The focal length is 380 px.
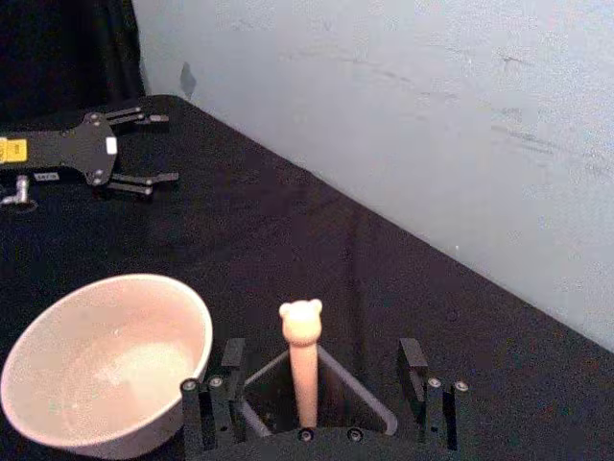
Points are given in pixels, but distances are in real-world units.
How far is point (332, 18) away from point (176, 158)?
0.320 meters

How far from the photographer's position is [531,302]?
0.407 m

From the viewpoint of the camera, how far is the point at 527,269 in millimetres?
397

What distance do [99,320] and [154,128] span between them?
0.653 ft

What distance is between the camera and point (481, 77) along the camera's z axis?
354mm

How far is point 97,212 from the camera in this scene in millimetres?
487

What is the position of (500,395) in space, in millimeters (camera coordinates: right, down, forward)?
(166, 140, 318)

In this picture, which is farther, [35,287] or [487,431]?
[35,287]

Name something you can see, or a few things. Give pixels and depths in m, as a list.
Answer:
- spoon shaft [304,379]: 0.196 m

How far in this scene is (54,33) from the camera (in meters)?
0.780

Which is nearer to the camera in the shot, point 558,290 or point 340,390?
point 340,390

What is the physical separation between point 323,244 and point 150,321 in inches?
8.46

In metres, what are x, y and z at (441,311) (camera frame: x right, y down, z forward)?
(0.140, 0.083, 0.384)

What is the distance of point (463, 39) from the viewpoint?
1.154 ft

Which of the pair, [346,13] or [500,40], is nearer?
[500,40]

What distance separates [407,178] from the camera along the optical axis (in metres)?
0.465

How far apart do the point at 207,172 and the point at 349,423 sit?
0.460 m

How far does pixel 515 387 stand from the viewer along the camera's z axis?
32.4 centimetres
